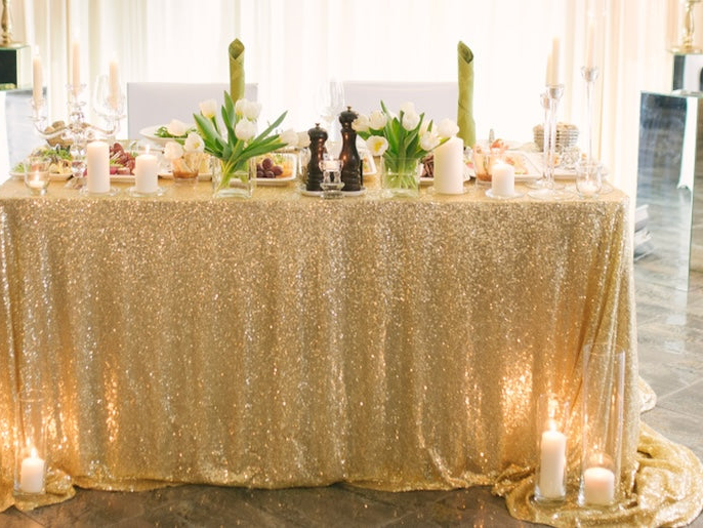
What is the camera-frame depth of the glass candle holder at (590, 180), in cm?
288.7
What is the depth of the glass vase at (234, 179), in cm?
283.4
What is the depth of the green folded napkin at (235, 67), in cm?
347.3
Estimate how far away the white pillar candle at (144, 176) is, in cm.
285.0
